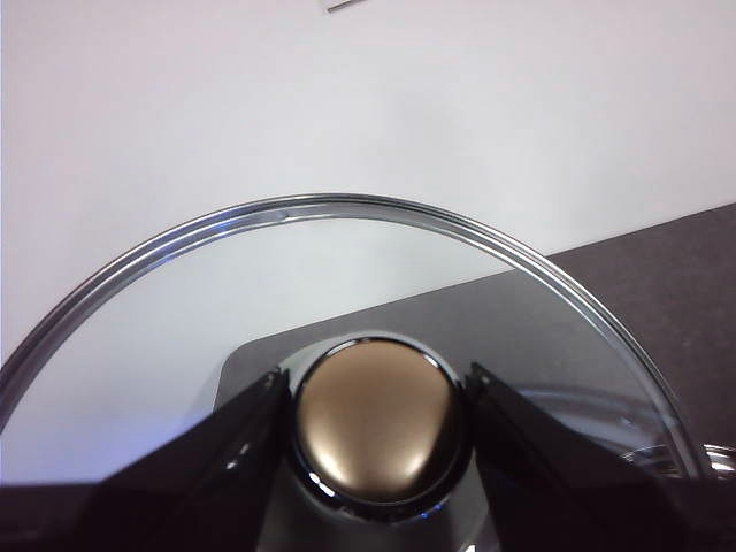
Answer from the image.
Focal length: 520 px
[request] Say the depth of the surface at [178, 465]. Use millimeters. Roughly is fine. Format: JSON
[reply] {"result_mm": 85}
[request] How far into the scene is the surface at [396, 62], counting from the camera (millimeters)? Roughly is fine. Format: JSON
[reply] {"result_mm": 680}
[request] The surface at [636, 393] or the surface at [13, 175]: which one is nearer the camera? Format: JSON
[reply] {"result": "surface at [636, 393]"}
